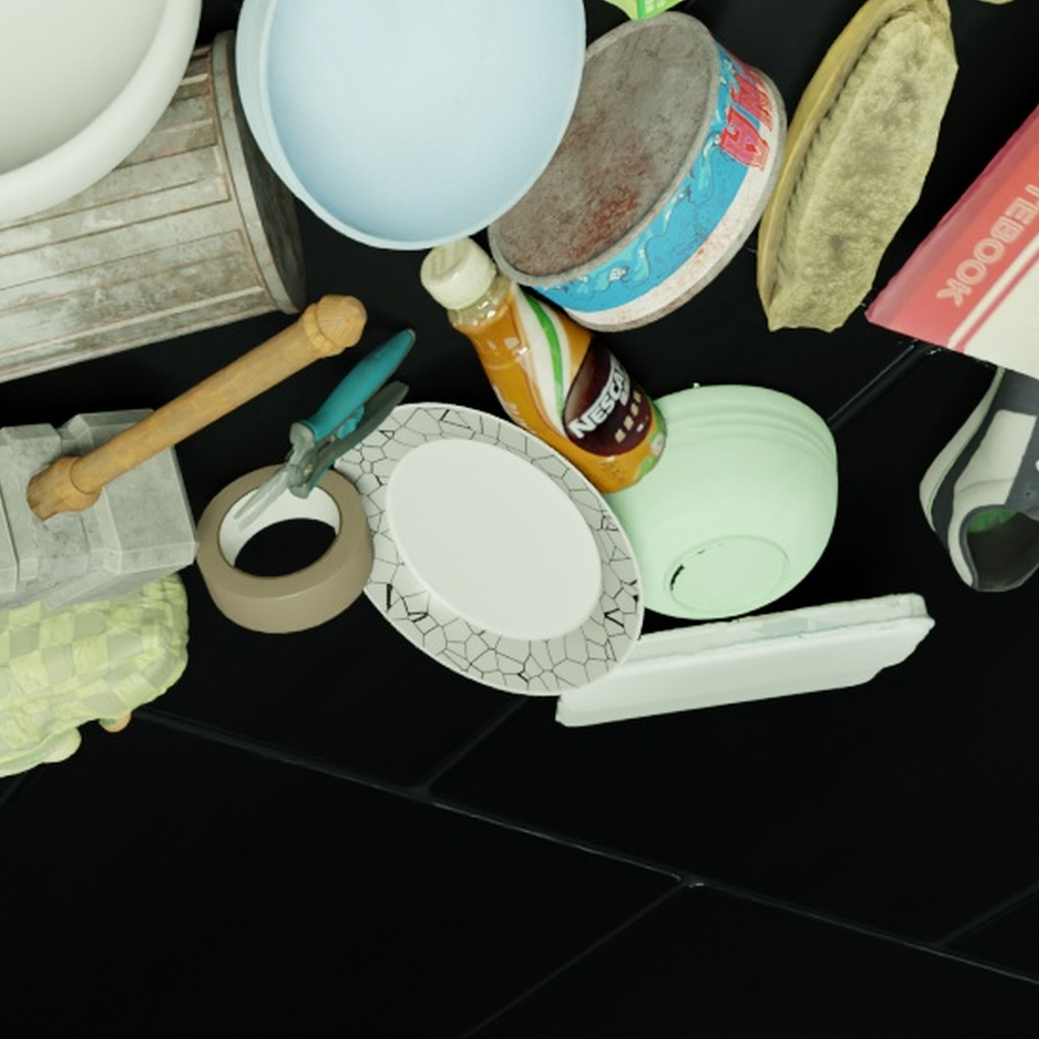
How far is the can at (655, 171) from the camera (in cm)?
73.8
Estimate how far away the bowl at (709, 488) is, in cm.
95.2
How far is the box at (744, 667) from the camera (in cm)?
103.3
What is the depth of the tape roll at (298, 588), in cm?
93.6
